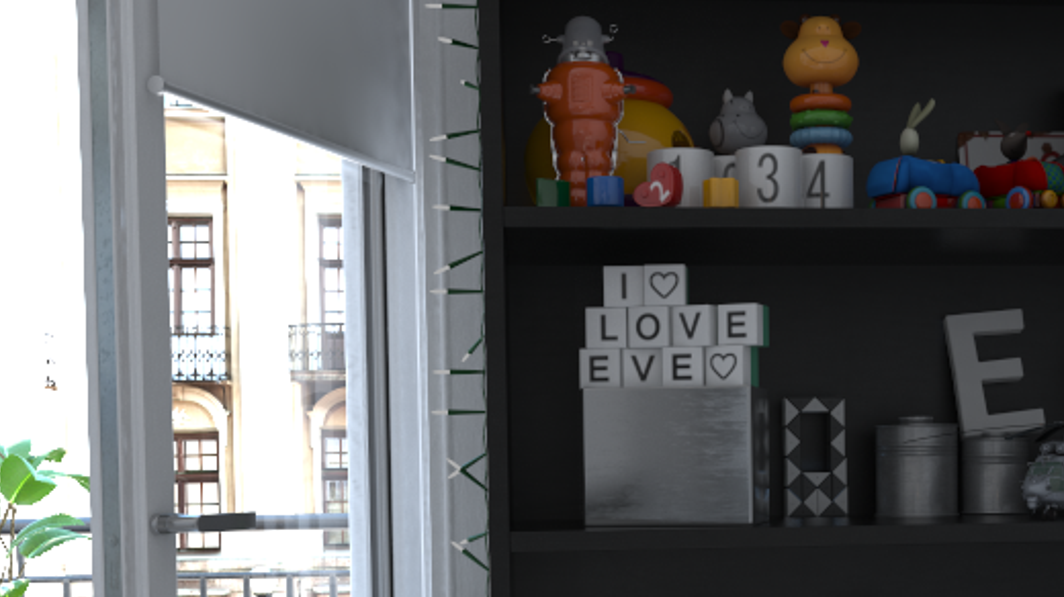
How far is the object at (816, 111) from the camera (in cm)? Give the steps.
Edges: (821, 15), (821, 208)
True size: about 19.7 cm
Size in the image = 208 - 15 = 193 px
Focal length: about 1810 px
Distance = focal length * true size / size in the image = 1810 * 19.7 / 193 = 184.8 cm
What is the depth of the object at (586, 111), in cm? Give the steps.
Edges: (573, 17), (605, 175)
True size: about 16.0 cm
Size in the image = sqrt((605 - 573)^2 + (175 - 17)^2) = 161 px
Distance = focal length * true size / size in the image = 1810 * 16.0 / 161 = 179.9 cm
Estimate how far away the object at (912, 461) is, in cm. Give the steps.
Edges: (916, 415), (916, 520)
True size: about 11.8 cm
Size in the image = 520 - 415 = 105 px
Distance = focal length * true size / size in the image = 1810 * 11.8 / 105 = 203.4 cm
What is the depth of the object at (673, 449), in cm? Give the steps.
Edges: (583, 452), (761, 452)
True size: about 18.1 cm
Size in the image = 761 - 583 = 178 px
Distance = focal length * true size / size in the image = 1810 * 18.1 / 178 = 184.1 cm
